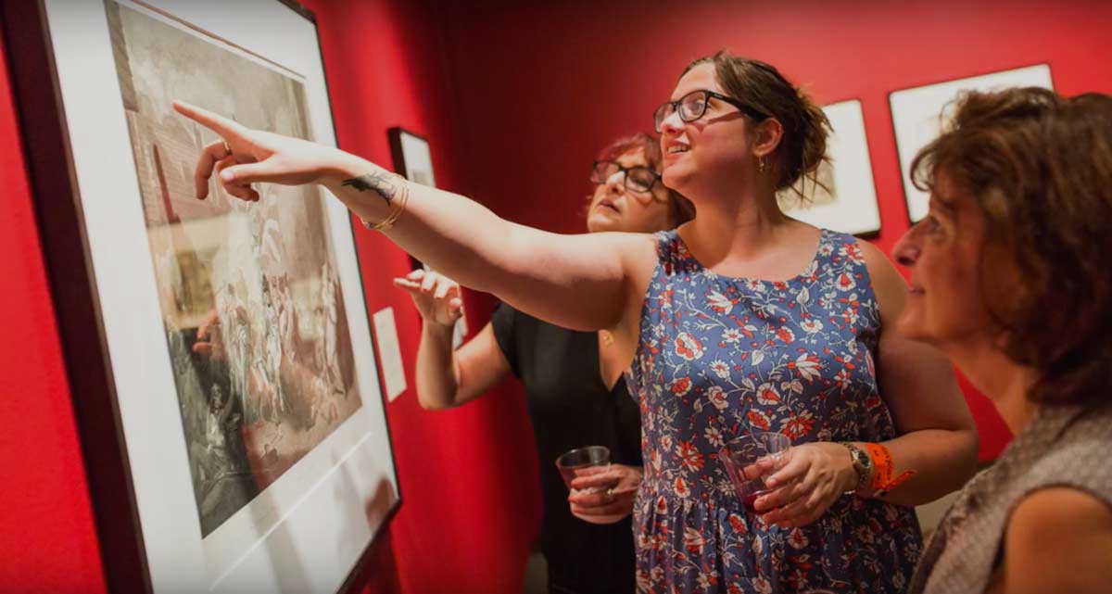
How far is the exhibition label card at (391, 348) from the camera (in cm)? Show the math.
Endpoints: (381, 309), (397, 398)
Real size ≈ 24.3 cm
Size in pixels = √((397 - 381)² + (398 - 309)²) = 90 px
Focal length ≈ 810 px
Depth = focal length × real size / size in pixels = 810 × 24.3 / 90 = 218.7 cm
